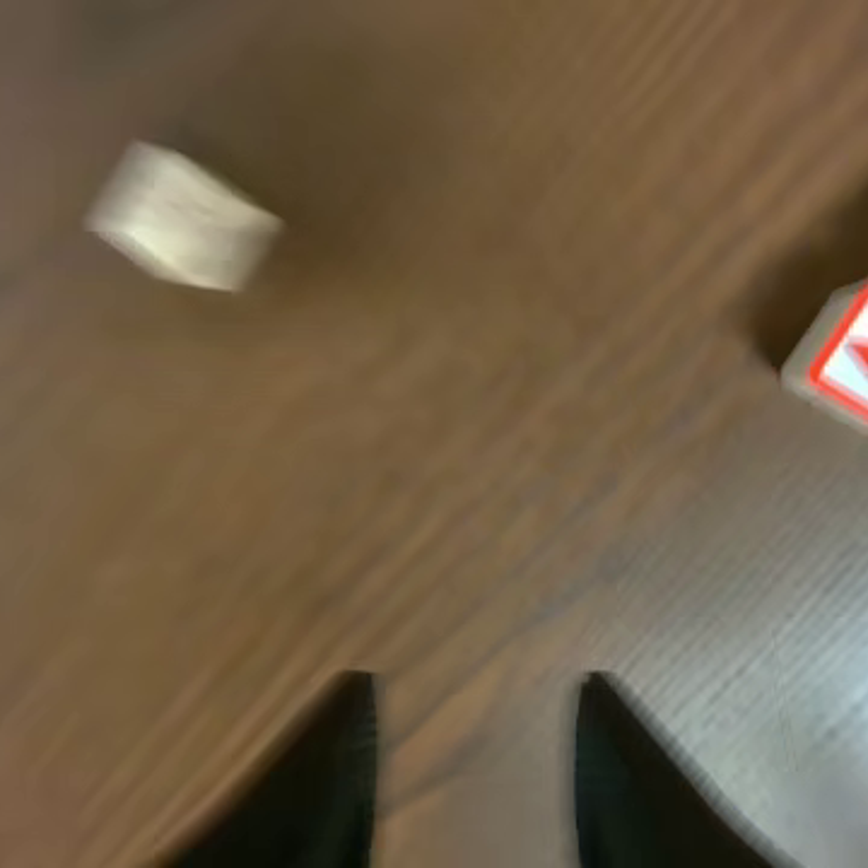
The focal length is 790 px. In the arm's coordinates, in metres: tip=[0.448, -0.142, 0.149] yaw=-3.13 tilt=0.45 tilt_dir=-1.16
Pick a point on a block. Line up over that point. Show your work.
Block: at (169, 215)
Where the gripper would land: (554, 519)
Offset right in the image ≈ -0.114 m
Offset up in the image ≈ 0.092 m
Image right, in the arm's axes = (cos(yaw), sin(yaw)) = (cos(-3.13), sin(-3.13)) = (-1.000, -0.012)
Image up, in the arm's axes = (-sin(yaw), cos(yaw)) = (0.012, -1.000)
Move = offset right × image right + offset up × image up = -0.114 × (-1.000, -0.012) + 0.092 × (0.012, -1.000) = (0.115, -0.091) m
Goal = tip + move = (0.448, -0.142) + (0.115, -0.091) = (0.563, -0.233) m
Length of the move = √(0.115² + (-0.091)²) = 0.147 m
Lined up to begin with (within 0.02 m)? 0.147 ≥ 0.02, so no
